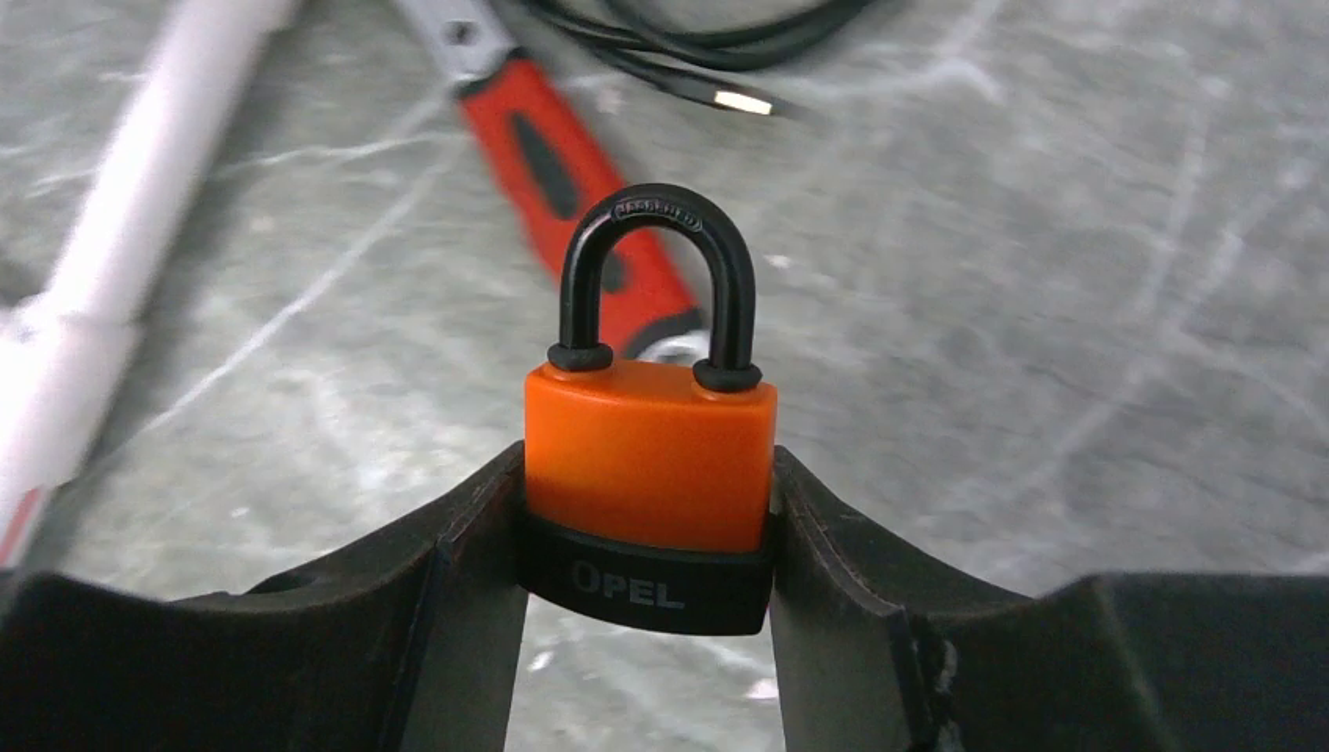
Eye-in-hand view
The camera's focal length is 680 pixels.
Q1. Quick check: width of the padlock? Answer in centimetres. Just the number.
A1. 4.3

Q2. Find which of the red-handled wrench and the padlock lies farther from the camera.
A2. red-handled wrench

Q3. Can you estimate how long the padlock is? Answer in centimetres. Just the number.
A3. 7.5

